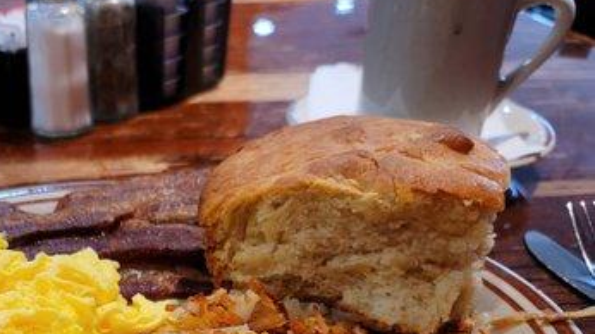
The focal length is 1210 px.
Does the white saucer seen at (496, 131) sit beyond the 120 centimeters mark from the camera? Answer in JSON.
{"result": false}
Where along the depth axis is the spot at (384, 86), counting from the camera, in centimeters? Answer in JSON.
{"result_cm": 56.0}
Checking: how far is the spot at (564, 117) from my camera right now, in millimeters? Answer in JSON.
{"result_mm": 649}
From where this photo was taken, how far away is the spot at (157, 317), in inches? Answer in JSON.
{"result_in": 16.7}
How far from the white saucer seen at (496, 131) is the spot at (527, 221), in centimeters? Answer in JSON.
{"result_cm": 6.8}
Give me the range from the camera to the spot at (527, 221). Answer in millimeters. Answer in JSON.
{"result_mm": 533}
